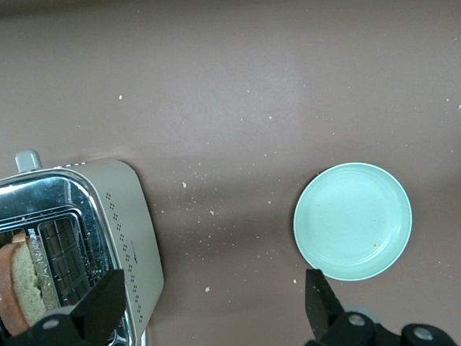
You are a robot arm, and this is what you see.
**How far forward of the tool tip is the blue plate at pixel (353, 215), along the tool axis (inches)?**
The blue plate at pixel (353, 215) is 13.9 inches ahead.

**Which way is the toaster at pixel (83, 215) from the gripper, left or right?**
The answer is left.

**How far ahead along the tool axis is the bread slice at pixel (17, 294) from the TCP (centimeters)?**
The bread slice at pixel (17, 294) is 12.8 centimeters ahead.

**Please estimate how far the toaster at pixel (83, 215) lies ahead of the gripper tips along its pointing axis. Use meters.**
0.164 meters.

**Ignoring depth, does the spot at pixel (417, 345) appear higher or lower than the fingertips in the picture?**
The spot at pixel (417, 345) is lower in the picture.

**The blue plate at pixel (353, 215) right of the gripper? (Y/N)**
Y

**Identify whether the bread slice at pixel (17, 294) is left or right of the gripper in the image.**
My answer: left.

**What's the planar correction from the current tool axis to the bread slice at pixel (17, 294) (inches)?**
The sideways and vertical offset from the gripper's axis to the bread slice at pixel (17, 294) is 8.1 inches left and 3.2 inches down.

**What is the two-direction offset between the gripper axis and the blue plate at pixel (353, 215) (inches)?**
The sideways and vertical offset from the gripper's axis to the blue plate at pixel (353, 215) is 8.3 inches right and 2.5 inches down.

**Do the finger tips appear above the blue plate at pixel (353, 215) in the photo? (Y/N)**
N.

